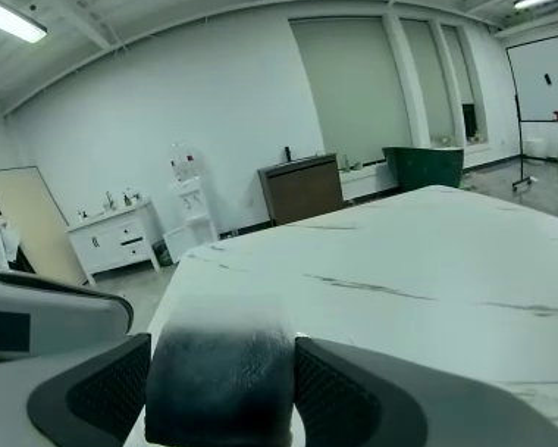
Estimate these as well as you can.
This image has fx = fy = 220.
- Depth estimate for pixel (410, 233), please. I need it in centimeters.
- Looks like 37.1 centimeters.
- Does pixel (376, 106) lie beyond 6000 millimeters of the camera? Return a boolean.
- false
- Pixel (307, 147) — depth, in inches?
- Approximately 107.4 inches.
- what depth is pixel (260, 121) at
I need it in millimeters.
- Around 2526 millimeters.
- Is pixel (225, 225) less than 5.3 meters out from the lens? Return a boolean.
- true
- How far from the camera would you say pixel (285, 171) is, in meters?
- Looks like 2.239 meters.
